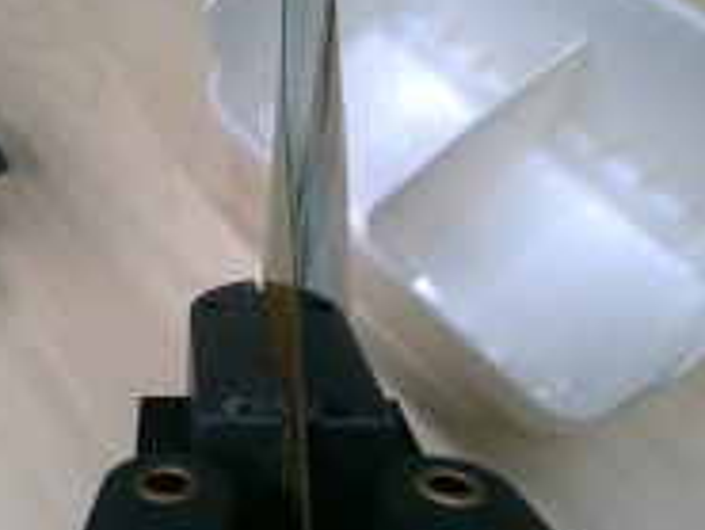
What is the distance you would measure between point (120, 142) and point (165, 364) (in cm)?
13.1

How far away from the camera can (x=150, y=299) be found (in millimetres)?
392

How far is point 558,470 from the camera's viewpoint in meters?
0.360

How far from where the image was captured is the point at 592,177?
1.376 ft

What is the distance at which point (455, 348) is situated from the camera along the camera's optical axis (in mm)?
369

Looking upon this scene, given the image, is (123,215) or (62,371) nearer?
(62,371)

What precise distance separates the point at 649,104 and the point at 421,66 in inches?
4.51

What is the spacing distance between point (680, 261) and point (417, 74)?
15.3 cm

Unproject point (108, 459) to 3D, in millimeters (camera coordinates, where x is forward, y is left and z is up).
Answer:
(356, 109, -87)

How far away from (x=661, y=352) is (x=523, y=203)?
88mm

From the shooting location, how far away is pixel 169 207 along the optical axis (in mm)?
414

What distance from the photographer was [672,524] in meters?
0.352

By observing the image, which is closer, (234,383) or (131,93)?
(234,383)

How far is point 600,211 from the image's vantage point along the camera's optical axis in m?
0.412

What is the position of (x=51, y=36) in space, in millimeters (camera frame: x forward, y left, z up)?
(467, 177, 136)

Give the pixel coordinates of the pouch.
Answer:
[302, 116]

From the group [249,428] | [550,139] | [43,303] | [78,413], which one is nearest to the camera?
[249,428]

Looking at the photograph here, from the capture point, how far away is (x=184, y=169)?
424mm
